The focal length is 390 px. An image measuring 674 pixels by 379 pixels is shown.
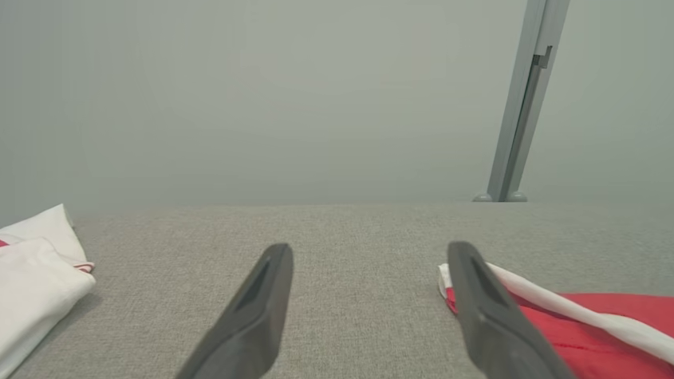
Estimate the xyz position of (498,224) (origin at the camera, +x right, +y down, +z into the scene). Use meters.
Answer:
(0.157, 0.034, 0.364)

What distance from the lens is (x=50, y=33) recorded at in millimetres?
602

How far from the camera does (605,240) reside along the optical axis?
334 millimetres

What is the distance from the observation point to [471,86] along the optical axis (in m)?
0.64

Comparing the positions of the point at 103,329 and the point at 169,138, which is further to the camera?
the point at 169,138

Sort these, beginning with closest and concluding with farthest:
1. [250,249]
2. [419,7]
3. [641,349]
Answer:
[641,349] → [250,249] → [419,7]

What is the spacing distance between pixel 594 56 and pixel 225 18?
23.09 inches

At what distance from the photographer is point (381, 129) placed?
666 millimetres

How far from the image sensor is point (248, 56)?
2.029 feet

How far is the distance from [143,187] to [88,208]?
0.11m

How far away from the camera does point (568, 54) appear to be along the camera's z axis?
62.3 cm

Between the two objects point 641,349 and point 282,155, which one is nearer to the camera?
point 641,349

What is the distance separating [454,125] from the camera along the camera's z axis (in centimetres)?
66.4

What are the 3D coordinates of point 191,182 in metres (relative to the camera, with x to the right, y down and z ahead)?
(-0.247, -0.010, 0.701)

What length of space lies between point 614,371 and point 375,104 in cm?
52.8

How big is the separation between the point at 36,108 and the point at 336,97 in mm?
459

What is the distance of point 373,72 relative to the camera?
629 millimetres

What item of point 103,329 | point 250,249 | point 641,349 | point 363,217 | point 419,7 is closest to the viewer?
point 641,349

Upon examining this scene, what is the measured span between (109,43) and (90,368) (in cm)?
52.9

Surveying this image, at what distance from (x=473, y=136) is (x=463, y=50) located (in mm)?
143

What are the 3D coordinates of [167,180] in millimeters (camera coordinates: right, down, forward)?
(-284, -13, 699)

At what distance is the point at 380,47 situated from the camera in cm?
61.4

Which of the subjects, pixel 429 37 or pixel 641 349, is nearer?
pixel 641 349
